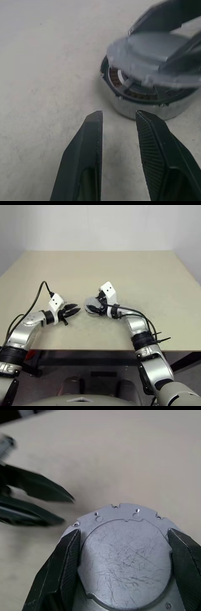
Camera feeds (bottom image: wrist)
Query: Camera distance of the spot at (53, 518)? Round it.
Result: 13 centimetres
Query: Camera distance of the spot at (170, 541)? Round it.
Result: 10 centimetres
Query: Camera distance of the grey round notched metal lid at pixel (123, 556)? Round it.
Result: 9 centimetres
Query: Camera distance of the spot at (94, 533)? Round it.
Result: 10 centimetres
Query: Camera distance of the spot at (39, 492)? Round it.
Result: 16 centimetres
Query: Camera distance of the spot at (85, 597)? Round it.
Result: 8 centimetres
